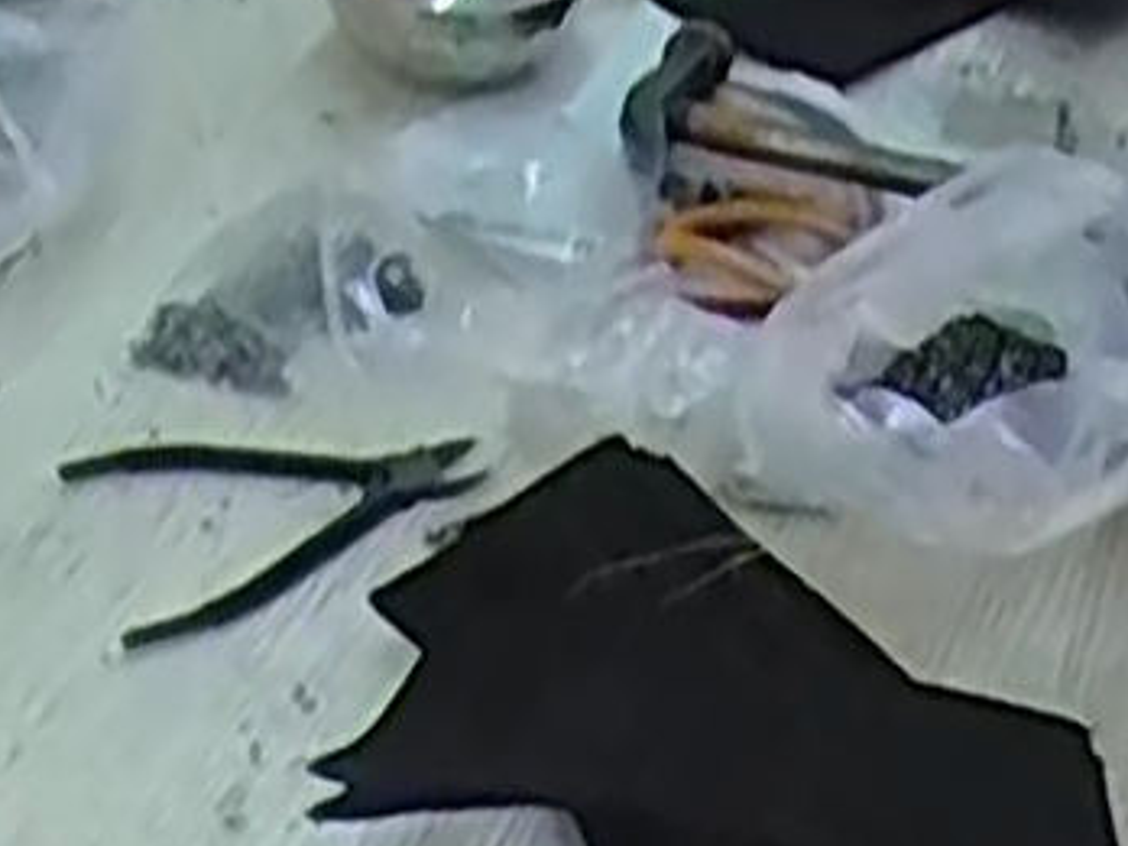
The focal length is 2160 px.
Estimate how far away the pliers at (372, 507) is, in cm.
78.0
